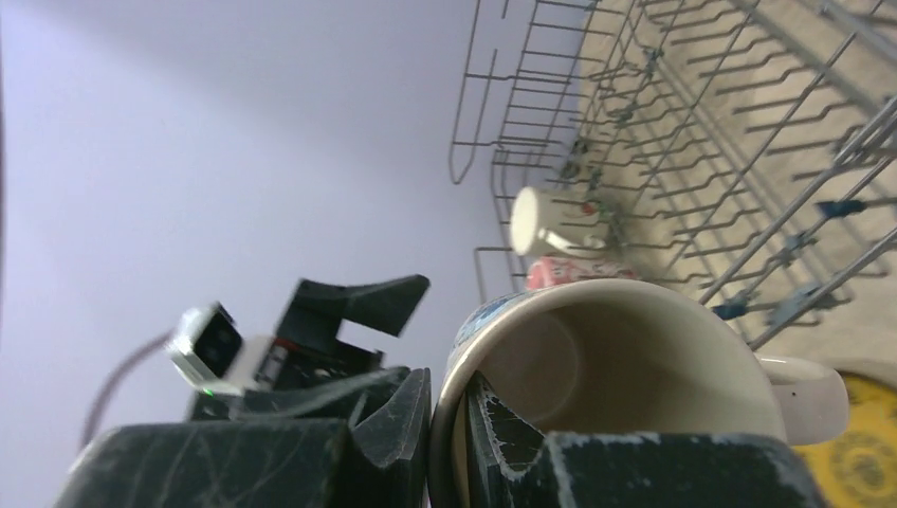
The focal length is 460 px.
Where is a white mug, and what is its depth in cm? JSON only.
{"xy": [559, 227], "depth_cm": 61.8}
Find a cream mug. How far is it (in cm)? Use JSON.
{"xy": [602, 355], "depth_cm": 17.7}
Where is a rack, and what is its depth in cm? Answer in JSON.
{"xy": [705, 108], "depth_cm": 51.3}
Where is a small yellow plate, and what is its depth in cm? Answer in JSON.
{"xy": [852, 460], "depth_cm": 34.4}
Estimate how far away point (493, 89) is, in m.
0.807
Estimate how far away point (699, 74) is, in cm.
51.6
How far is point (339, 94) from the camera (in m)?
0.764
